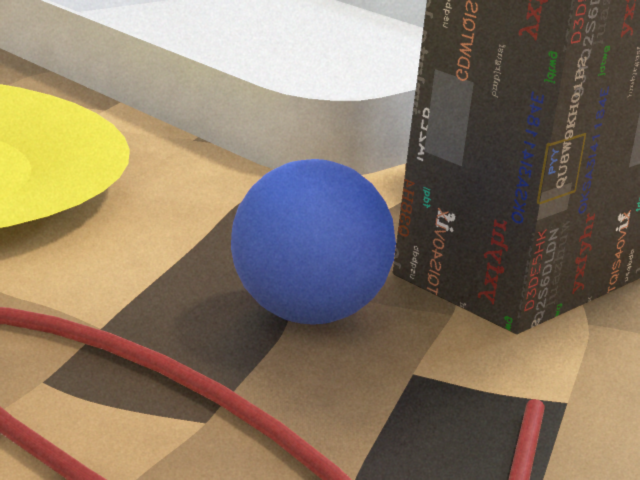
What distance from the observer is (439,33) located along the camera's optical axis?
44.8 cm

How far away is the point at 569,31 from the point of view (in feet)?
1.35

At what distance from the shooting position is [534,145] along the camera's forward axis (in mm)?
430

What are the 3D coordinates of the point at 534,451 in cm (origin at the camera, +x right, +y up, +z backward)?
(6.3, -6.2, -37.9)

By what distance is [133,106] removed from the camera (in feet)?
2.12

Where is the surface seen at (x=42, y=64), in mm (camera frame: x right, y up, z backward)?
(-150, 95, -694)

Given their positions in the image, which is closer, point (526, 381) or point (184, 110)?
point (526, 381)

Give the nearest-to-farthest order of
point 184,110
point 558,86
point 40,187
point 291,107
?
point 558,86 → point 40,187 → point 291,107 → point 184,110

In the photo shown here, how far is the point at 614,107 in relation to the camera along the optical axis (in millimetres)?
447

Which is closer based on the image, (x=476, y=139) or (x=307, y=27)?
(x=476, y=139)

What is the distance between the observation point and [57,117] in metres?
0.59

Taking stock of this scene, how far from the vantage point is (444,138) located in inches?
18.01

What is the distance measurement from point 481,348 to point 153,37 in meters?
0.38

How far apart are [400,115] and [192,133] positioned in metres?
0.10

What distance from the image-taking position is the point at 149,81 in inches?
24.87

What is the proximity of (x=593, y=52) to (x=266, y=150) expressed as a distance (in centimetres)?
19.7

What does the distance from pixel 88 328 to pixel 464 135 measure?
14.6 centimetres
